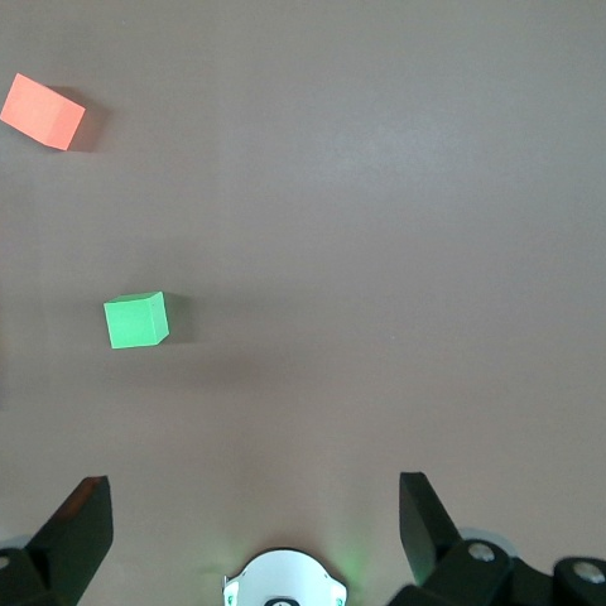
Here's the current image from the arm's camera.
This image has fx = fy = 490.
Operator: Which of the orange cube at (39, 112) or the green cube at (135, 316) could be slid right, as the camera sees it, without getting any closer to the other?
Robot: The green cube.
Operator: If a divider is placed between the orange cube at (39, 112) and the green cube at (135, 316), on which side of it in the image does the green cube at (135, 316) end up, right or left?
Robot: Right.
